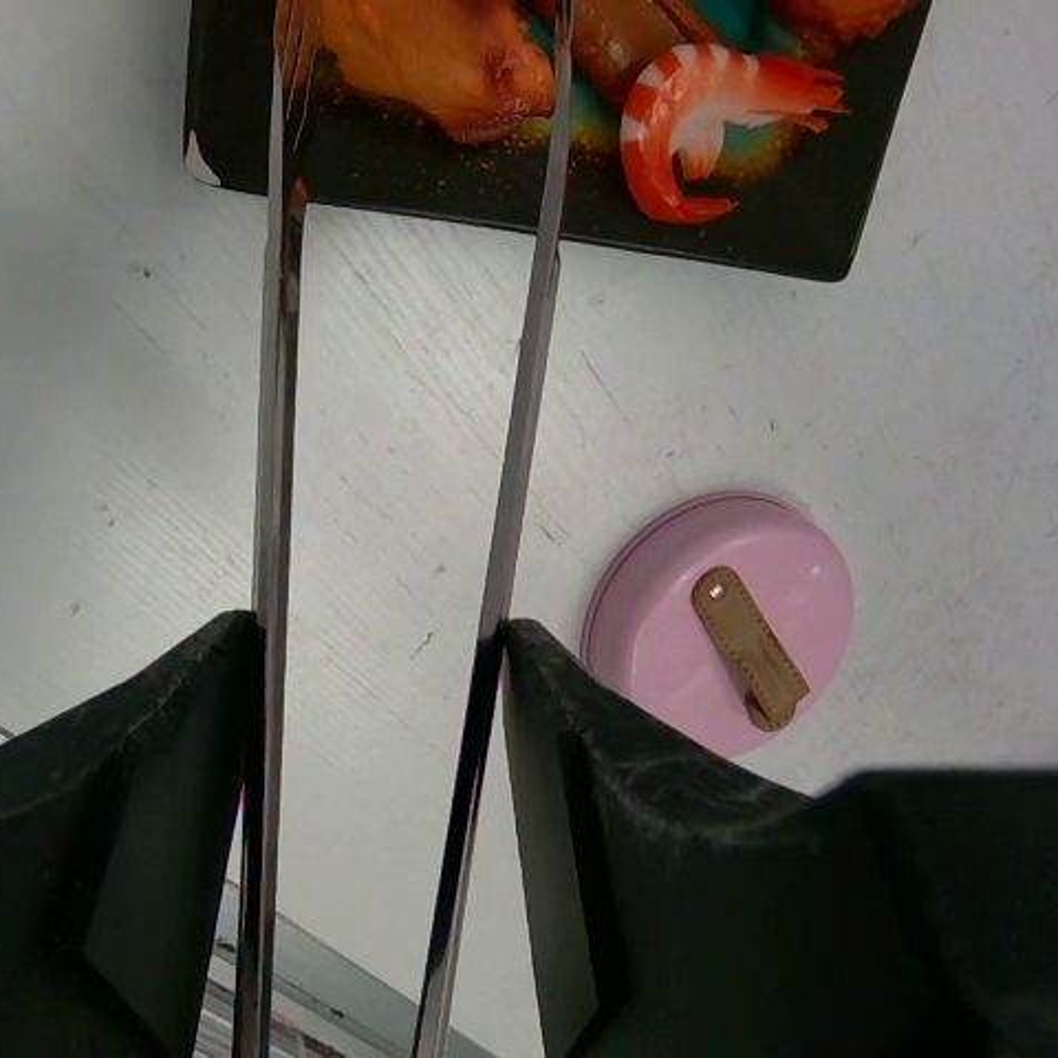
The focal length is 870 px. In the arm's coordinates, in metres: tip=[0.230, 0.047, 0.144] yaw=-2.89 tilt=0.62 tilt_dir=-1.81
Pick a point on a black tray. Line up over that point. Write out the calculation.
Black tray: pixel (378, 155)
Where the gripper would land: (259, 450)
Error right in the image ≈ 0.032 m
Error up in the image ≈ 0.085 m
Image right, in the arm's axes = (cos(yaw), sin(yaw)) = (cos(-2.89), sin(-2.89)) = (-0.969, -0.249)
Image up, in the arm's axes = (-sin(yaw), cos(yaw)) = (0.249, -0.969)
Move = error right × image right + error up × image up = 0.032 × (-0.969, -0.249) + 0.085 × (0.249, -0.969) = (-0.010, -0.090) m
Goal = tip + move = (0.230, 0.047) + (-0.010, -0.090) = (0.220, -0.043) m
Distance to move = √((-0.010)² + (-0.090)²) = 0.091 m
Lined up to begin with (within 0.02 m)? 0.091 ≥ 0.02, so no
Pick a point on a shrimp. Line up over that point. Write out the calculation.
Shrimp: pixel (702, 87)
Where the gripper would land: (259, 450)
Error right in the image ≈ 0.117 m
Error up in the image ≈ 0.102 m
Image right, in the arm's axes = (cos(yaw), sin(yaw)) = (cos(-2.89), sin(-2.89)) = (-0.969, -0.249)
Image up, in the arm's axes = (-sin(yaw), cos(yaw)) = (0.249, -0.969)
Move = error right × image right + error up × image up = 0.117 × (-0.969, -0.249) + 0.102 × (0.249, -0.969) = (-0.088, -0.128) m
Goal = tip + move = (0.230, 0.047) + (-0.088, -0.128) = (0.142, -0.081) m
Distance to move = √((-0.088)² + (-0.128)²) = 0.155 m
Lined up to begin with (within 0.02 m)? 0.155 ≥ 0.02, so no
